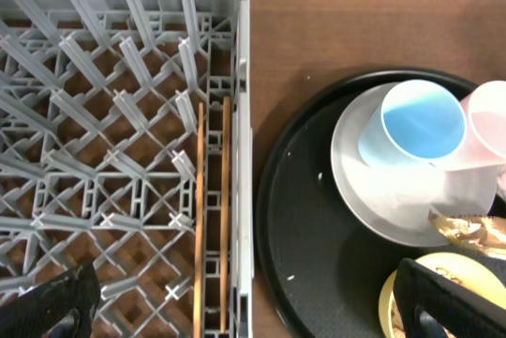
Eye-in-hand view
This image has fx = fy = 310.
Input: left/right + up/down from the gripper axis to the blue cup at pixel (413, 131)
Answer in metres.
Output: The in-plane displacement from the gripper axis to the blue cup at pixel (413, 131) amounts to 0.165 m right and 0.028 m down.
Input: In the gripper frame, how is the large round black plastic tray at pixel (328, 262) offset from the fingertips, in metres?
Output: Move 0.085 m right, 0.158 m down and 0.176 m forward.
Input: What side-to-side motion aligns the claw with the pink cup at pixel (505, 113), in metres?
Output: 0.238 m right or so.
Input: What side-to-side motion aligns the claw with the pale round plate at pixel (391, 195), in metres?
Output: 0.160 m right or so.
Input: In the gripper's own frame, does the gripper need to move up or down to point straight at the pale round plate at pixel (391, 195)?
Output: In the end effector's frame, the vertical direction toward the pale round plate at pixel (391, 195) is down.
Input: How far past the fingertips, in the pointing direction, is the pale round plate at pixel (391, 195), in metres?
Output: Estimated 0.223 m.
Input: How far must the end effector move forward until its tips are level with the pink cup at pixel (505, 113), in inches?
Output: 8.0 in in the pointing direction.
